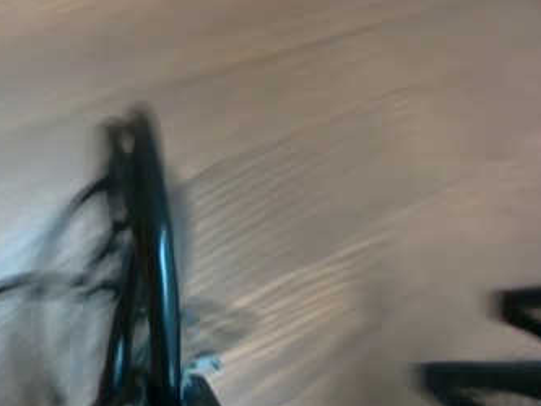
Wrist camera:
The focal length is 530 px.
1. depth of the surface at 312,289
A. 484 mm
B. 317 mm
A. 484 mm
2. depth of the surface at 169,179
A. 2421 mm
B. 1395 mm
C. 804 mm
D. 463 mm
D. 463 mm
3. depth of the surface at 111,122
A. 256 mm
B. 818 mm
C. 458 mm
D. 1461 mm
C. 458 mm
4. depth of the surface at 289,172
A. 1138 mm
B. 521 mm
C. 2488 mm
B. 521 mm
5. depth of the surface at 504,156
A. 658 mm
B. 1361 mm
A. 658 mm
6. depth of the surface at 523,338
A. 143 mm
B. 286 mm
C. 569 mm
C. 569 mm
